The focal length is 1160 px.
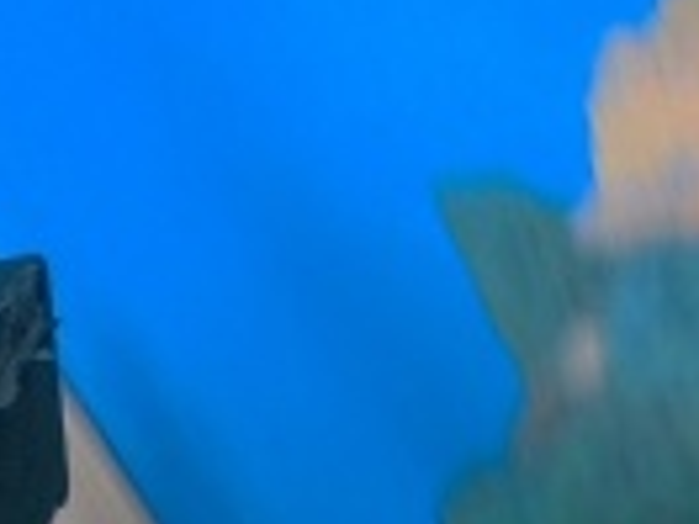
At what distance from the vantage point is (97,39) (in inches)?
5.49

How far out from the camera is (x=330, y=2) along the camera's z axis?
0.461 feet

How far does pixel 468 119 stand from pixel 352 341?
30 millimetres

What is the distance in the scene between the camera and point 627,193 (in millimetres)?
129

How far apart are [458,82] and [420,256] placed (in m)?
0.024

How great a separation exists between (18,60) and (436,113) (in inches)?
1.99

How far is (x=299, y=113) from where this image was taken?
5.27 inches

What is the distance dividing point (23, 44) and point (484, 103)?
0.056 m

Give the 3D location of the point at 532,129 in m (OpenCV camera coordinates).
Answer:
(0.021, -0.015, 0.133)

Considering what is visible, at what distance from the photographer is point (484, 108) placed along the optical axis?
13.4cm

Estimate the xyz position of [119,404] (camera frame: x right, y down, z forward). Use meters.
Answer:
(-0.023, 0.015, 0.119)

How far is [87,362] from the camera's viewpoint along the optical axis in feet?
0.393

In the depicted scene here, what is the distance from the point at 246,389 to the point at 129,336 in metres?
0.014

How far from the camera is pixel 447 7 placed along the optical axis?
14.0cm

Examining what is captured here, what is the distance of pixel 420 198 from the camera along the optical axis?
129mm

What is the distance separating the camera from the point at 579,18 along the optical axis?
5.50 inches

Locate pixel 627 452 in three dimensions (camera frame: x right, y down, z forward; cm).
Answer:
(2.8, 1.9, 11.6)
